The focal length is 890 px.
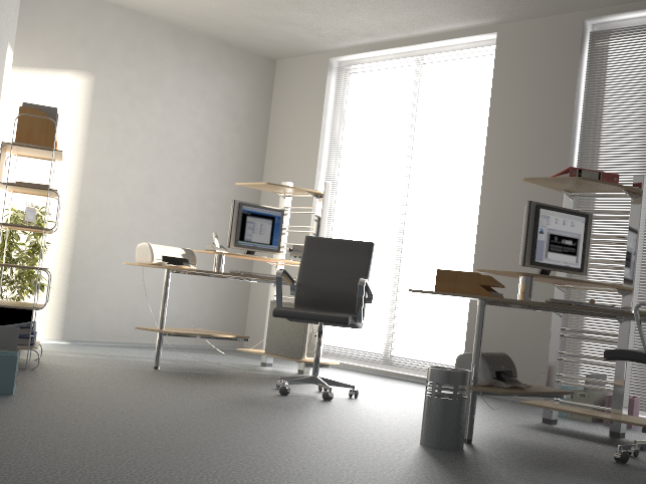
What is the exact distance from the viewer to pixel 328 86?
868cm

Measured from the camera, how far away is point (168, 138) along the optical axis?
8428 millimetres

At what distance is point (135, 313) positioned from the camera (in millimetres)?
8254

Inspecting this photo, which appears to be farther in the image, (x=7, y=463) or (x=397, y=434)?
(x=397, y=434)

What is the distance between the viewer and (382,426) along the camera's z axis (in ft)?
15.3

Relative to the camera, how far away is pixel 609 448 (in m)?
4.64

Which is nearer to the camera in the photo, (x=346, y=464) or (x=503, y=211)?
(x=346, y=464)

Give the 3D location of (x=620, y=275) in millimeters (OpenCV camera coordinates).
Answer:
(2119, 239, 6206)

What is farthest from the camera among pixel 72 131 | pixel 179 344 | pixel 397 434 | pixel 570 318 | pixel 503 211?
pixel 179 344

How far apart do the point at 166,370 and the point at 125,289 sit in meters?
1.93

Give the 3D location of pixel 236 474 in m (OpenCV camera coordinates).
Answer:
(-0.30, 0.81, 3.13)

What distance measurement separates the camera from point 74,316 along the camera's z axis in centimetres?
786

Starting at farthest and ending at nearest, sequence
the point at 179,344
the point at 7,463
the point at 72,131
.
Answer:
the point at 179,344, the point at 72,131, the point at 7,463

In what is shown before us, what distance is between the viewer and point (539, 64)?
6.86m

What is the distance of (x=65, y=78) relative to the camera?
774 centimetres

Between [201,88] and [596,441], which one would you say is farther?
[201,88]

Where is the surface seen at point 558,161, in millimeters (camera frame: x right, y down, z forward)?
(1775, -612, 6626)

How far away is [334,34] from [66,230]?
2.90 metres

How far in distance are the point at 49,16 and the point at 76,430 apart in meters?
4.89

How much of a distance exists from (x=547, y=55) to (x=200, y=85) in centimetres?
343

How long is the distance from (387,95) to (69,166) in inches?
113

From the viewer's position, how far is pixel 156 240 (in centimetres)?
838

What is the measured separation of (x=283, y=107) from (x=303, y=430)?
5.34 m
